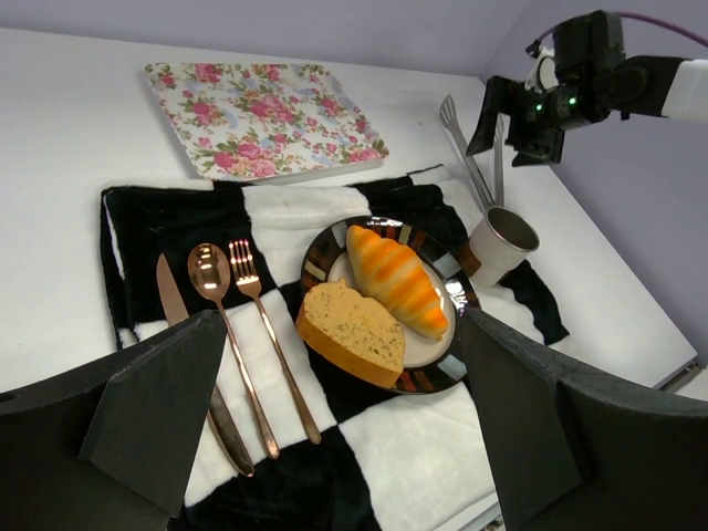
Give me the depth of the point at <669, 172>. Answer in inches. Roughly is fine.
28 in
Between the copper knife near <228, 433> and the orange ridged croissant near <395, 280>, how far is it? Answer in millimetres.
216 mm
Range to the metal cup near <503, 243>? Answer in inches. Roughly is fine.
20 in
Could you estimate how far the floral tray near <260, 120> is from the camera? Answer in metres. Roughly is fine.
0.60 m
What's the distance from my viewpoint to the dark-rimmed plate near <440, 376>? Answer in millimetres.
449 mm
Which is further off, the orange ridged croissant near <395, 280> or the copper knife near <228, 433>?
The orange ridged croissant
